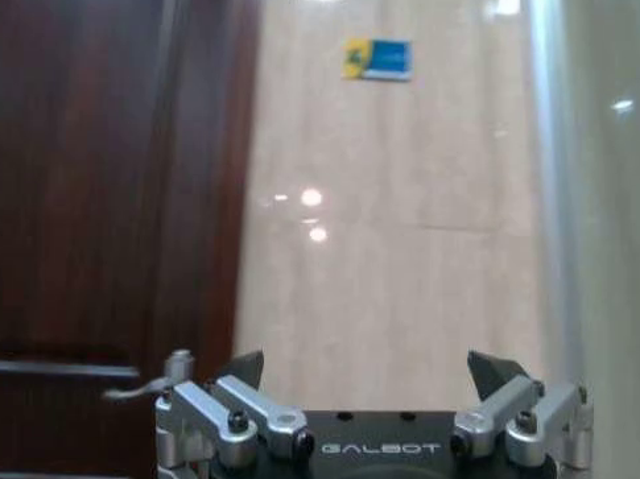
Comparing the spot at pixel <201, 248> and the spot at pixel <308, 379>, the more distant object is the spot at pixel <201, 248>.
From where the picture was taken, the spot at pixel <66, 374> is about 794 mm away.
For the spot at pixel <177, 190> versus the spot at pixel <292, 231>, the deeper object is the spot at pixel <177, 190>.
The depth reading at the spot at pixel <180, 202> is 854 mm.
